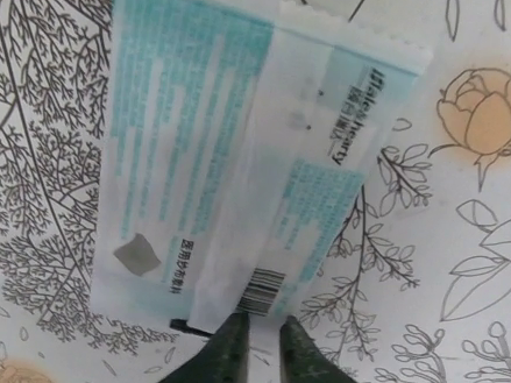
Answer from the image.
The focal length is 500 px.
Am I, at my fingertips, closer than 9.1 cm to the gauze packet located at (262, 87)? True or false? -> true
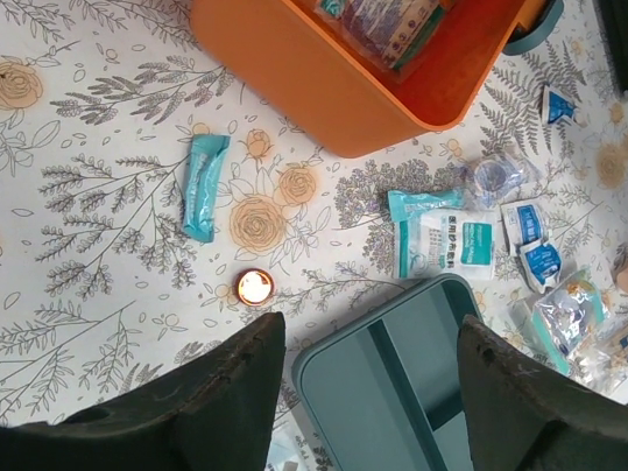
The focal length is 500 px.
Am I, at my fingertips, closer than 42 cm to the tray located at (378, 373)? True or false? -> true
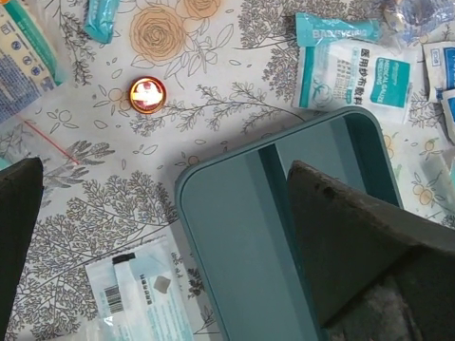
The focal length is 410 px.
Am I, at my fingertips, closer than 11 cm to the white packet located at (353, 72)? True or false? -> false
